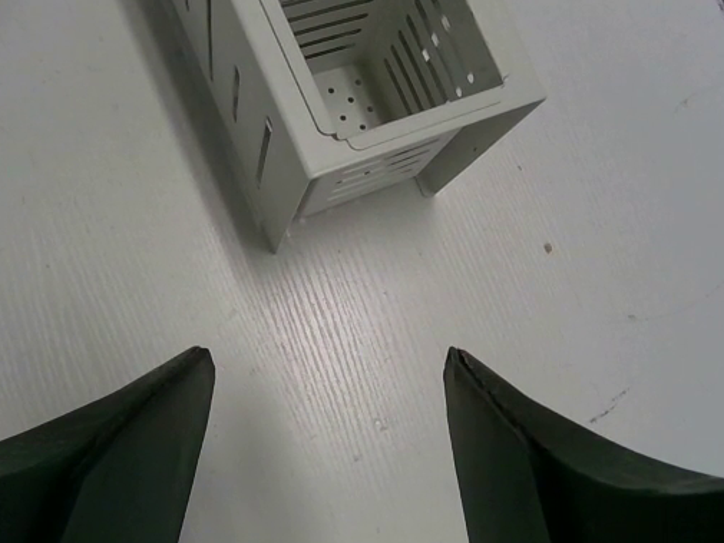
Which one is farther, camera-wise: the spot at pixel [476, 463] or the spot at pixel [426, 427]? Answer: The spot at pixel [426, 427].
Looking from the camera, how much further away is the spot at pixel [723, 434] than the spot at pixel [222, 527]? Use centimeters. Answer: 8.1 cm.
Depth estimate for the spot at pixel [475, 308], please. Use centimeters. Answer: 34.6 cm.
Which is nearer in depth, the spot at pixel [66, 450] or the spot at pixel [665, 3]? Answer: The spot at pixel [66, 450].
